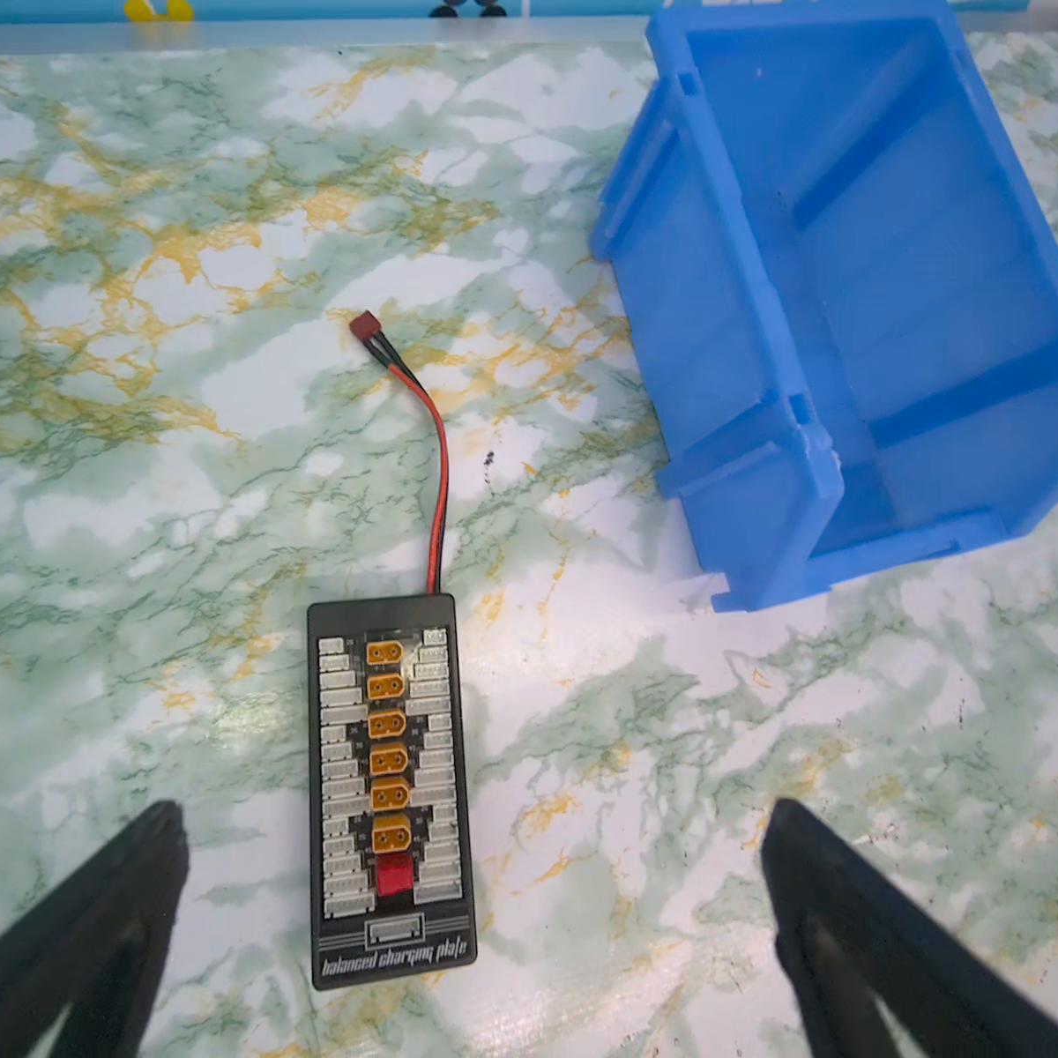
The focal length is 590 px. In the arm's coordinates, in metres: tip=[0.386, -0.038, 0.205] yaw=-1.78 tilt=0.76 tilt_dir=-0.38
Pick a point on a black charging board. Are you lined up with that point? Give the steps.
Black charging board: pixel (391, 795)
Where the gripper would land, going straight down: (395, 737)
Offset right in the picture ≈ -0.001 m
Offset up in the picture ≈ -0.023 m
Picture right, in the arm's axes = (cos(yaw), sin(yaw)) = (cos(-1.78), sin(-1.78)) = (-0.208, -0.978)
Picture up, in the arm's axes = (-sin(yaw), cos(yaw)) = (0.978, -0.208)
Move = offset right × picture right + offset up × picture up = -0.001 × (-0.208, -0.978) + (-0.023) × (0.978, -0.208) = (-0.022, 0.006) m
Target = tip + move = (0.386, -0.038) + (-0.022, 0.006) = (0.364, -0.032) m
Length of the move = √((-0.022)² + 0.006²) = 0.023 m
Lined up (within 0.02 m)? 0.023 ≥ 0.02, so no
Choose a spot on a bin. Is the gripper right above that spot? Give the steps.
Bin: pixel (722, 321)
Where the gripper would land, going straight down: (395, 737)
Offset right in the picture ≈ 0.131 m
Offset up in the picture ≈ 0.161 m
Picture right, in the arm's axes = (cos(yaw), sin(yaw)) = (cos(-1.78), sin(-1.78)) = (-0.208, -0.978)
Picture up, in the arm's axes = (-sin(yaw), cos(yaw)) = (0.978, -0.208)
Move = offset right × picture right + offset up × picture up = 0.131 × (-0.208, -0.978) + 0.161 × (0.978, -0.208) = (0.130, -0.162) m
Target = tip + move = (0.386, -0.038) + (0.130, -0.162) = (0.516, -0.200) m
Length of the move = √(0.130² + (-0.162)²) = 0.208 m
Lined up (within 0.02 m)? 0.208 ≥ 0.02, so no
